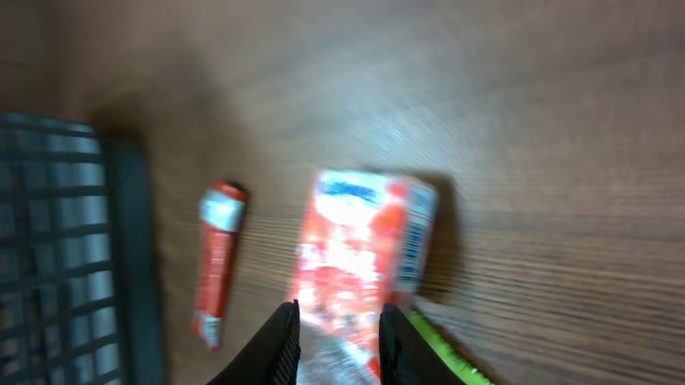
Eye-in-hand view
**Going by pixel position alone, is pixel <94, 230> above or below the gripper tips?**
In the frame, pixel <94, 230> is above the gripper tips.

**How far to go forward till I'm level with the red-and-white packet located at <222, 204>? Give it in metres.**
Looks like 0.150 m.

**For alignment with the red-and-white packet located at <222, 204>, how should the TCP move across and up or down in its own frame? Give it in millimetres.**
The sideways and vertical offset from the gripper's axis to the red-and-white packet located at <222, 204> is 85 mm to the left and 41 mm down.

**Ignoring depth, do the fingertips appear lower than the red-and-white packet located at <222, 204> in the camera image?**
Yes.

